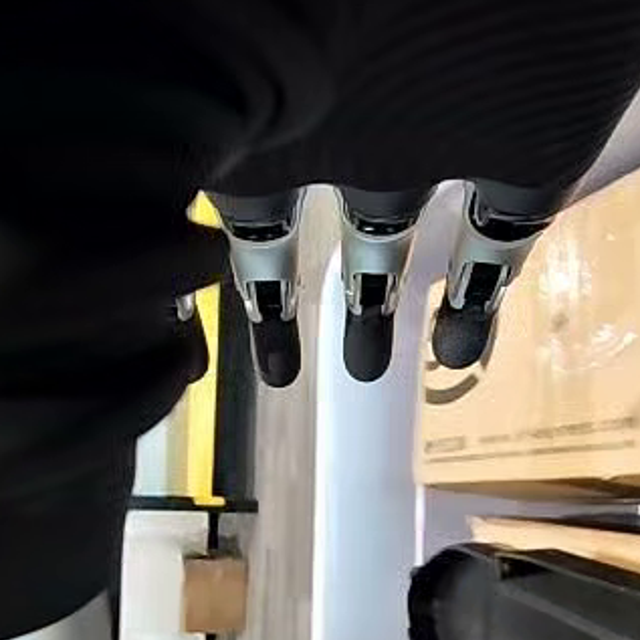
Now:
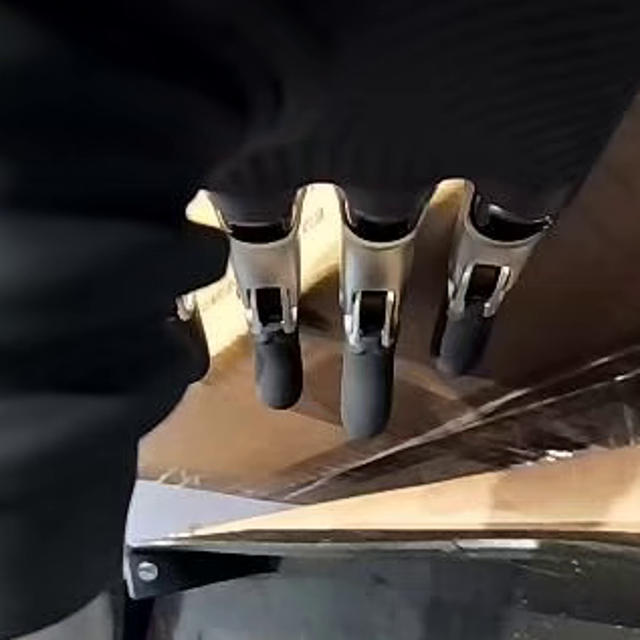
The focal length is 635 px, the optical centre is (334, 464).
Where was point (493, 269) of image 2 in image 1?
on the gripper
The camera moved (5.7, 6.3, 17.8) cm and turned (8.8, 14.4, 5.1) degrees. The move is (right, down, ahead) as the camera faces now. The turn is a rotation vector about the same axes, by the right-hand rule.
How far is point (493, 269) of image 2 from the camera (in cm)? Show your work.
Match in image 1: it moves with the camera, so can't triangulate
Estimated depth ≈ 11.7 cm
